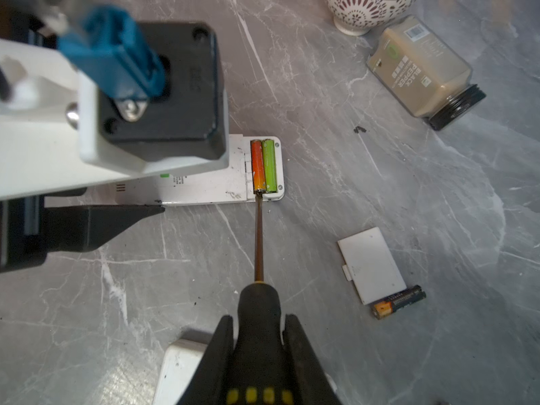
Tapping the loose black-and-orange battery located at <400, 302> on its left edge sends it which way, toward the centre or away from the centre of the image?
away from the centre
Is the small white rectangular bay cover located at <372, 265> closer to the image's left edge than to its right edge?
no
